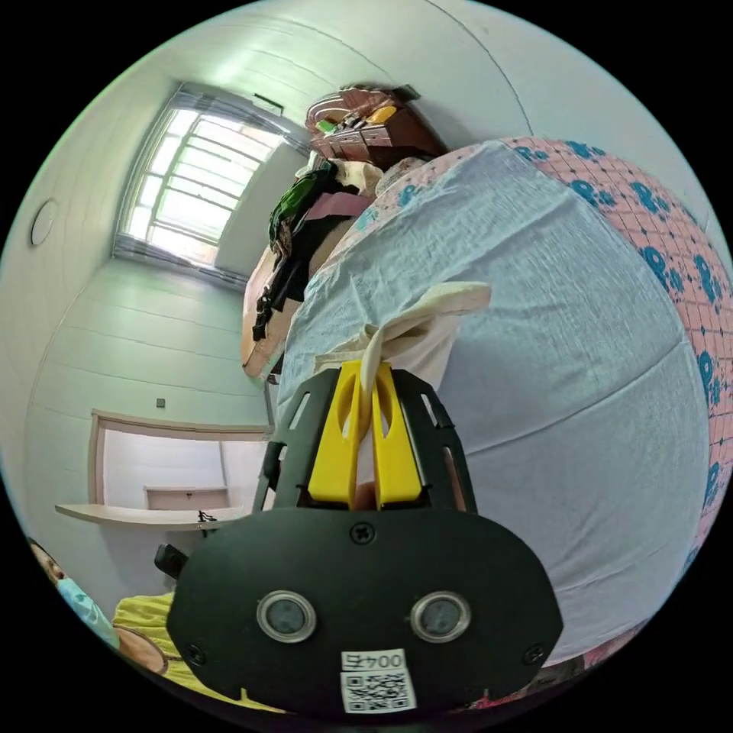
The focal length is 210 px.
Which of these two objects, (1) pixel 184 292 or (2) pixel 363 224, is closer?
(2) pixel 363 224

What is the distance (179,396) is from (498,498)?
2694 mm

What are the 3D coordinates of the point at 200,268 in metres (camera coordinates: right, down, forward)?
(-2.529, -1.561, 2.377)

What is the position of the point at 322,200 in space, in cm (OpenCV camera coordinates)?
(-27.6, -102.8, 101.4)

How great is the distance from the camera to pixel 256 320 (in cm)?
169.0

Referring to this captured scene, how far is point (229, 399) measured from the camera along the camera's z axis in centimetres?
220.6

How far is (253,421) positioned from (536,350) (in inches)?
107.36

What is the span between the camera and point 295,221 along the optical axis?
1.106 meters

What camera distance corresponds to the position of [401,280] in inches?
16.24

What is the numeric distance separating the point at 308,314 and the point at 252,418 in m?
2.225

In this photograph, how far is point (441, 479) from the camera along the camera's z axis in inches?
2.44

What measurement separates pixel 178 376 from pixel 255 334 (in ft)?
4.032

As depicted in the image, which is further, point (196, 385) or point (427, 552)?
point (196, 385)

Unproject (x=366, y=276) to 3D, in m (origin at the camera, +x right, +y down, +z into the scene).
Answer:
(-0.004, -0.234, 0.487)

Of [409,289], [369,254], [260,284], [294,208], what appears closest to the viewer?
[409,289]

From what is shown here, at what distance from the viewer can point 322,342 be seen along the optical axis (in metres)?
0.573

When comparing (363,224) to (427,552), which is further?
(363,224)

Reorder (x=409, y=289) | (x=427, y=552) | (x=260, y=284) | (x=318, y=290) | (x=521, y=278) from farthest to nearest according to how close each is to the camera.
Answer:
(x=260, y=284) > (x=318, y=290) > (x=409, y=289) > (x=521, y=278) > (x=427, y=552)

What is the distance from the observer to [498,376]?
0.872ft

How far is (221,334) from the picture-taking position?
2482mm

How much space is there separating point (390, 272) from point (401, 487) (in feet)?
1.494

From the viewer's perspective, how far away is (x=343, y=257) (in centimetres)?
52.2

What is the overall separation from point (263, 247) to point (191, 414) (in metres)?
2.416
